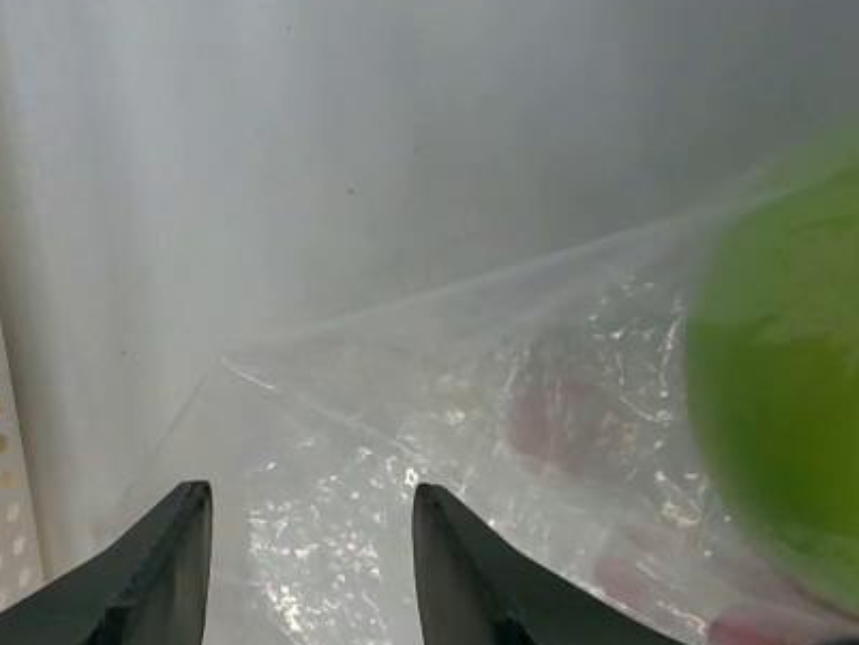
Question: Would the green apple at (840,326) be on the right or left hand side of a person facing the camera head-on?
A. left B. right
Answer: A. left

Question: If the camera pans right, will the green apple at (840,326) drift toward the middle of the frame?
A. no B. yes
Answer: B. yes

